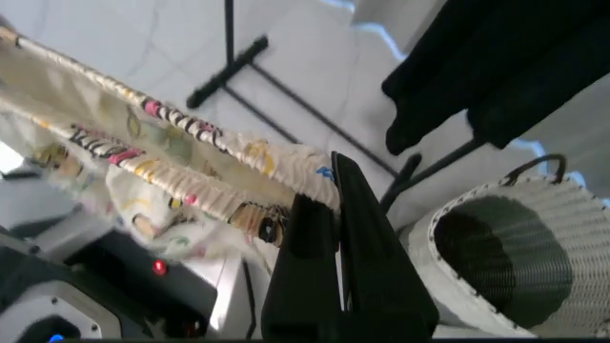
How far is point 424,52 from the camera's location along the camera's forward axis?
1.939 ft

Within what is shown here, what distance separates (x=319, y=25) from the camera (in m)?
1.232

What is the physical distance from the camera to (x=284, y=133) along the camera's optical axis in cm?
104.2

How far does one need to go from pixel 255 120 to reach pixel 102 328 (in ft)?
2.513

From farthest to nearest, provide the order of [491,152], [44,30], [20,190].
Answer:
1. [491,152]
2. [44,30]
3. [20,190]

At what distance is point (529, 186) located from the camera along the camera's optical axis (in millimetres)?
687

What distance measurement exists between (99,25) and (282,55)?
0.636m

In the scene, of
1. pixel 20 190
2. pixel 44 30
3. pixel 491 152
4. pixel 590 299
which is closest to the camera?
pixel 590 299

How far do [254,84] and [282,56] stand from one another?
0.166 m

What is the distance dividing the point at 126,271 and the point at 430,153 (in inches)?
39.71

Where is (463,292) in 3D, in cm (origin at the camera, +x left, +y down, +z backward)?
(-29.3, 21.9, -54.0)

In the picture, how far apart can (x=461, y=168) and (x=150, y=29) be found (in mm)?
1236

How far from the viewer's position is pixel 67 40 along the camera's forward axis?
100.5 centimetres

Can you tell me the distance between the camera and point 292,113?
107.5 cm

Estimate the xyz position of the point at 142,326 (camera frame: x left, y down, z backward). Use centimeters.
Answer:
(20.7, 20.6, -39.9)

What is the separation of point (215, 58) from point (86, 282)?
0.872 m

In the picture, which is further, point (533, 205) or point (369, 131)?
point (369, 131)

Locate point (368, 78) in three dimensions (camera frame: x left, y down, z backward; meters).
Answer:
(-0.264, -0.354, -1.186)

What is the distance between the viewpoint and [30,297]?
37.2 centimetres

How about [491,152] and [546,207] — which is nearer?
[546,207]

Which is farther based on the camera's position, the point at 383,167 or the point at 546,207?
the point at 383,167

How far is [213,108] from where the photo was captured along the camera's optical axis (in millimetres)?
1026

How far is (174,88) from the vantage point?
1.024m
